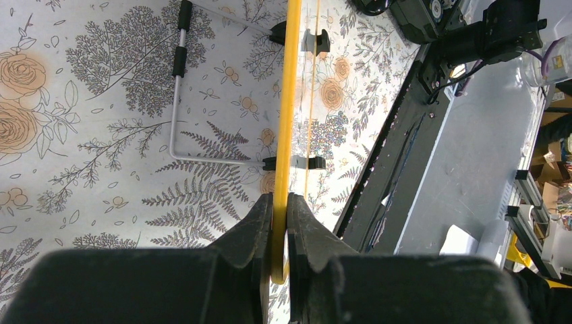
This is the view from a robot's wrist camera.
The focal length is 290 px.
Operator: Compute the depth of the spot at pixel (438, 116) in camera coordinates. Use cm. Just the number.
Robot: 54
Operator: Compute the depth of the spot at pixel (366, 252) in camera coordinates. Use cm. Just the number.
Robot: 43
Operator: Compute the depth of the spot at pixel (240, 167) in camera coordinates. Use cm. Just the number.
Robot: 31
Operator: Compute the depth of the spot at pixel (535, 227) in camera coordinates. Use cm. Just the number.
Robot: 85
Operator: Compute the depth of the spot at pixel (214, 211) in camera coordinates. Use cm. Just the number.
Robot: 30
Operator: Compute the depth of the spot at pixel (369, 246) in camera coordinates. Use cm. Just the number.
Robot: 43
